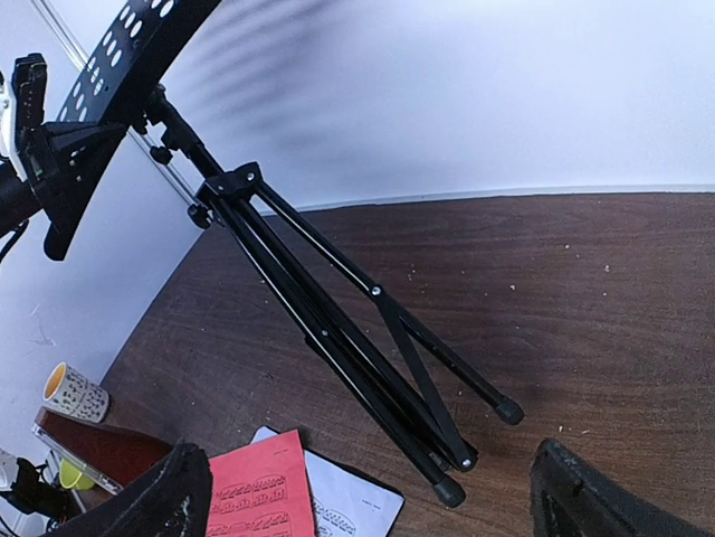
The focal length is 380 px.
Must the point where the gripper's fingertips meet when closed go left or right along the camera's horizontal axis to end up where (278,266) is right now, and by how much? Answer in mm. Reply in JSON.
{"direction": "left", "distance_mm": 62}

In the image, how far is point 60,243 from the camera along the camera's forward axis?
312 mm

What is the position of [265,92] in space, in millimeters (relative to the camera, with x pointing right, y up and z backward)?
(-166, 295, -583)

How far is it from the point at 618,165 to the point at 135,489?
559 mm

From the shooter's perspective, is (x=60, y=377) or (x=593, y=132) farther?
(x=60, y=377)

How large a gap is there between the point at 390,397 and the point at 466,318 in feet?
0.624

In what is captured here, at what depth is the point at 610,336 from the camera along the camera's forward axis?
31.3 centimetres

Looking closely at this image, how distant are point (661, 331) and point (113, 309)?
1012 mm

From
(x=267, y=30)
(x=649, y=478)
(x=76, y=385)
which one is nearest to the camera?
(x=649, y=478)

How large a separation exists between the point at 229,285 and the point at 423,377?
52.3 cm

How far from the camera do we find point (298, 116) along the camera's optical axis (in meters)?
0.597

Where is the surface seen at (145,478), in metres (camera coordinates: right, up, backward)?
(-0.051, -0.050, -0.070)

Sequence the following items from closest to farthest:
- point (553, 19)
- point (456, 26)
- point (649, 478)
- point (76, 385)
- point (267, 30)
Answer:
1. point (649, 478)
2. point (553, 19)
3. point (456, 26)
4. point (267, 30)
5. point (76, 385)

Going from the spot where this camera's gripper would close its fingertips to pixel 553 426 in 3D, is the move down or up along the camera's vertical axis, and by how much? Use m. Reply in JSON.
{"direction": "down", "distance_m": 0.087}

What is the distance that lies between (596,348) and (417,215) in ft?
1.099

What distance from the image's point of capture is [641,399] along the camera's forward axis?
0.259 m

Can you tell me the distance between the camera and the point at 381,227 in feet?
1.939

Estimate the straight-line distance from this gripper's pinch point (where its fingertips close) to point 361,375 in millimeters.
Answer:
162

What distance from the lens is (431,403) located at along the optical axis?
24.1cm

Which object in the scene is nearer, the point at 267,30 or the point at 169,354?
the point at 267,30

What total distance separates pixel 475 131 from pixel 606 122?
182mm

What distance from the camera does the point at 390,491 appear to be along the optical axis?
309 mm

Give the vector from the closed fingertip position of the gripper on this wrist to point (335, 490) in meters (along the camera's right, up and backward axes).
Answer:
(-0.029, -0.168, -0.240)

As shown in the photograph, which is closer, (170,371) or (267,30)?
(267,30)

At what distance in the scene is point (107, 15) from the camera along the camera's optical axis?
0.540 m

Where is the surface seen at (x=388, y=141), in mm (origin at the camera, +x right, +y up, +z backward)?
(38, 193, -565)

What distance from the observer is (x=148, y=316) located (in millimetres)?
767
